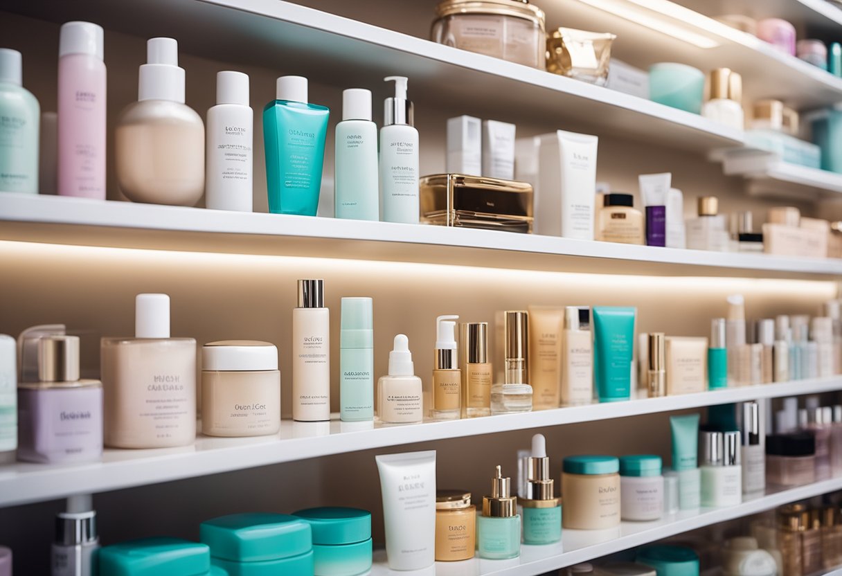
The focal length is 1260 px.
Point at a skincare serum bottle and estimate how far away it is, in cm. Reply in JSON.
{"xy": [160, 134], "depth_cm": 119.5}
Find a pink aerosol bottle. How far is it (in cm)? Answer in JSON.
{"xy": [82, 111], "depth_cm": 115.6}
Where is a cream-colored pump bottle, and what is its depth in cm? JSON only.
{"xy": [311, 354], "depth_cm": 133.0}
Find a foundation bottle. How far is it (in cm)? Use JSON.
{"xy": [149, 381], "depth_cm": 119.2}
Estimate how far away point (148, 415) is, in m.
1.192
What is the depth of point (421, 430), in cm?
135.3
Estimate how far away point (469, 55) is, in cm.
141.9
